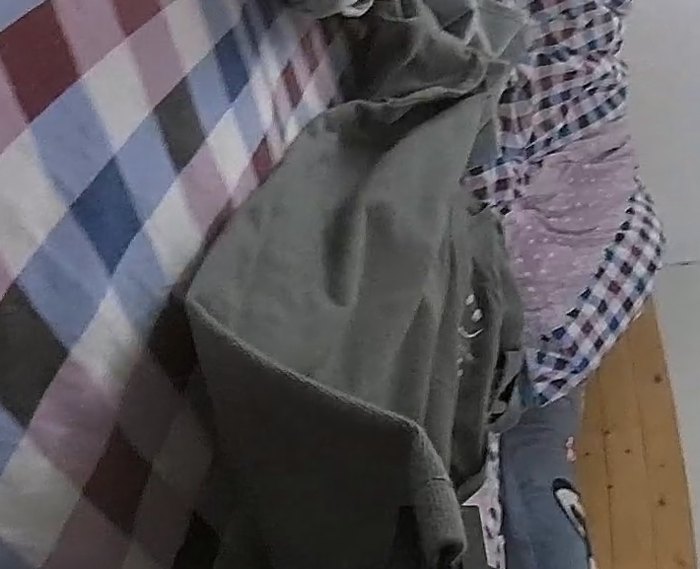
1. depth check: the point at <338, 161> beyond the point at <238, 530>? True or false?
true
2. Determine whether the point at <52, 322> or the point at <677, 307> is closer to the camera.
the point at <52, 322>
3. Tell me how far it is between the point at <52, 322> and the point at <364, 354>.
about 17.7 cm
